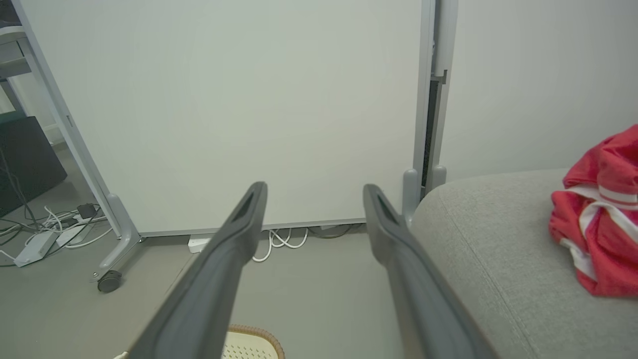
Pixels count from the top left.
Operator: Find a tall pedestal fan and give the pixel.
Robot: I can't spot any tall pedestal fan.
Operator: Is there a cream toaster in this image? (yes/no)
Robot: no
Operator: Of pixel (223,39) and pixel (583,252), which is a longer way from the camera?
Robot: pixel (223,39)
